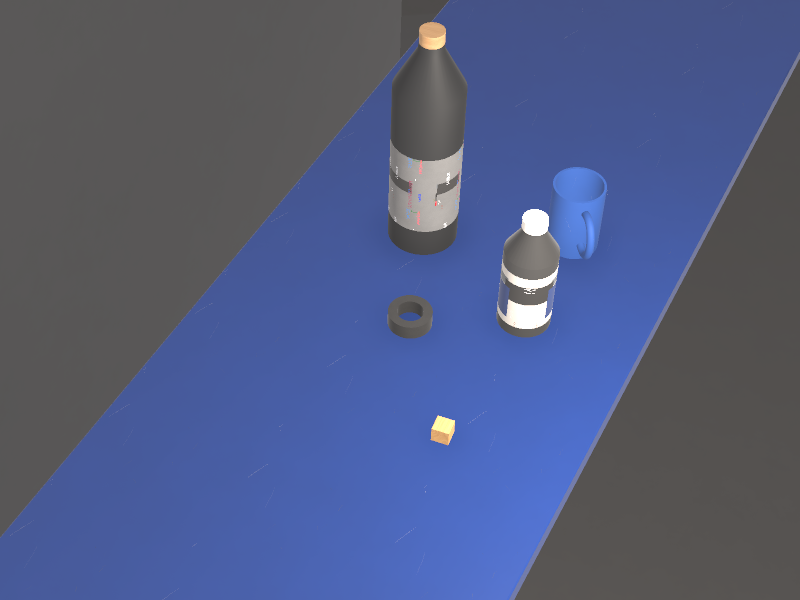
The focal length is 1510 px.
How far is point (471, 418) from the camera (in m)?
1.708
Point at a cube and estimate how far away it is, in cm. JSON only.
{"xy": [442, 430], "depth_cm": 166.9}
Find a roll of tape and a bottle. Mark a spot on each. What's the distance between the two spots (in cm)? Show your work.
Roll of tape: at (412, 307), depth ≈ 181.3 cm
Bottle: at (426, 146), depth ≈ 176.0 cm
Gap across the image ≈ 18.9 cm
Depth gap = 181.3 - 176.0 = 5.3 cm
Straight-line distance = √(gap across the image² + depth gap²) = √(18.9² + 5.3²) = 19.6 cm
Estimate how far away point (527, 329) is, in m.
1.786
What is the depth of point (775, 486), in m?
2.825
